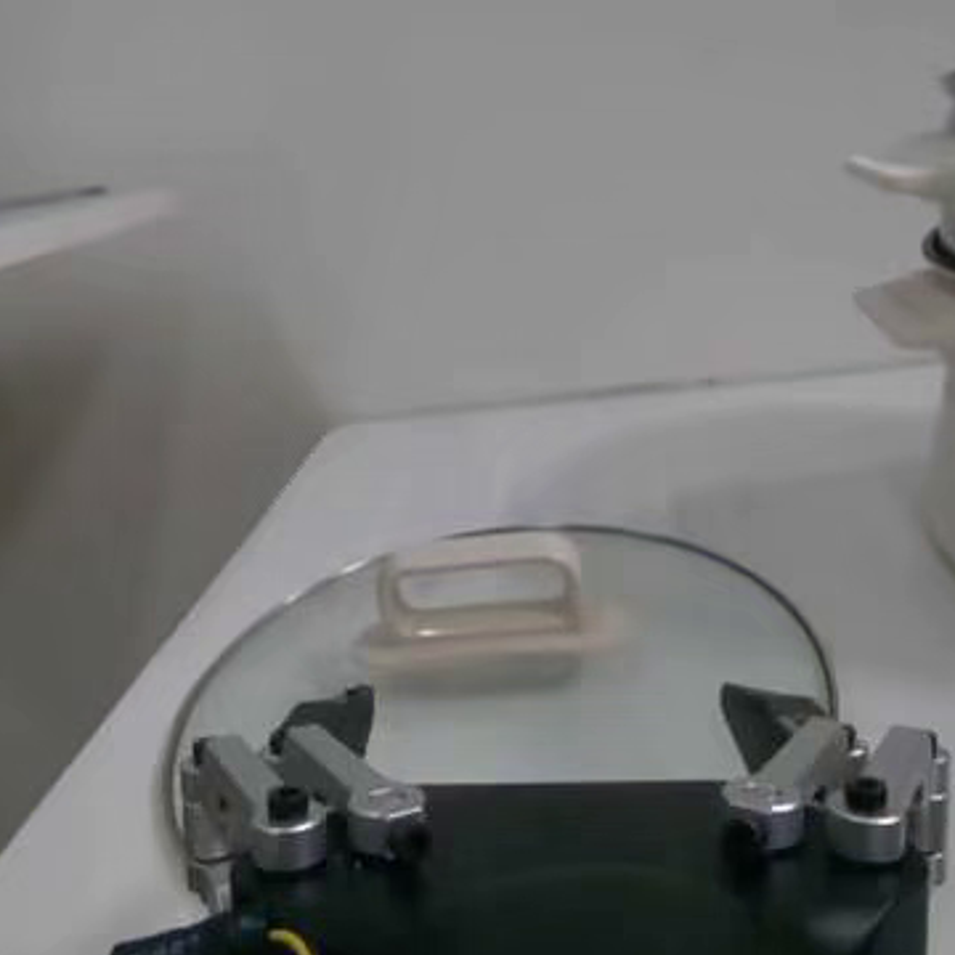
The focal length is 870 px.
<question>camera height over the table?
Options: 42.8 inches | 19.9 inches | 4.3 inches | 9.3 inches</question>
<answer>9.3 inches</answer>
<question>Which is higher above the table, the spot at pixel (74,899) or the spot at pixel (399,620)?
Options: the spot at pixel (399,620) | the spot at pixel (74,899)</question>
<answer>the spot at pixel (399,620)</answer>
